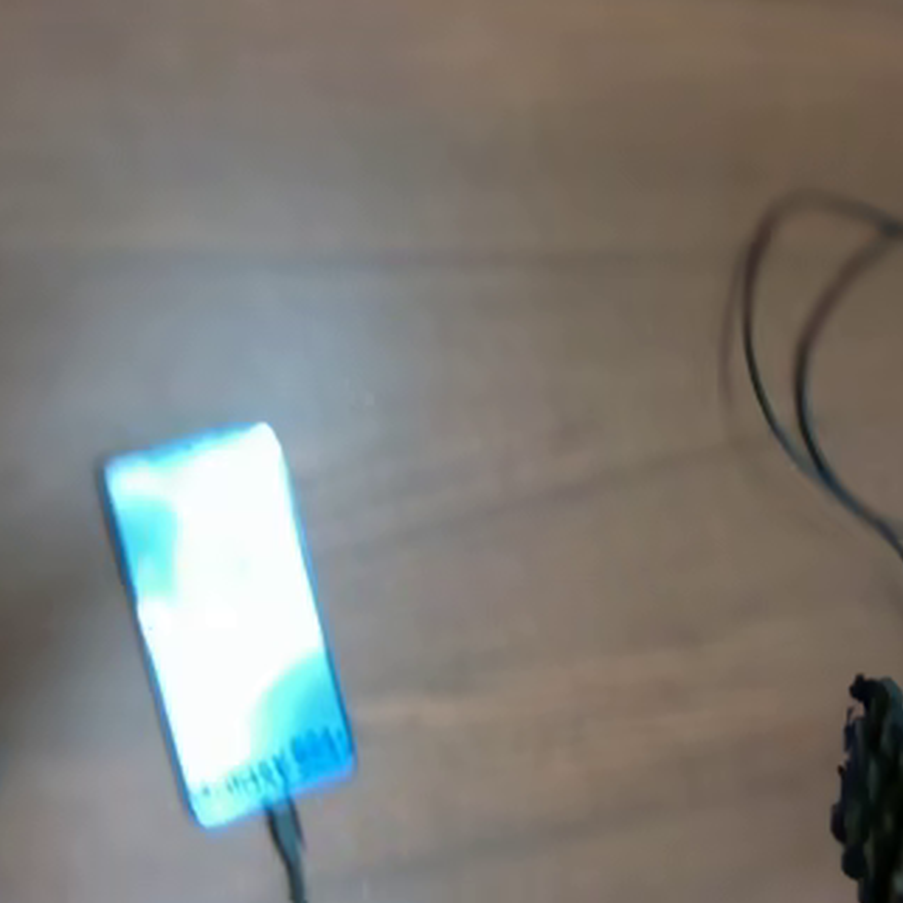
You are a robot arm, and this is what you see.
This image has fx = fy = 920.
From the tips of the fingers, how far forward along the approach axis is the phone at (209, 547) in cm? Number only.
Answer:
25.6
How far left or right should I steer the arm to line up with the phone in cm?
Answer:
left 9.1
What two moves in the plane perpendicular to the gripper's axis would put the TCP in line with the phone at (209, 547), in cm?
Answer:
left 9.1, down 15.0
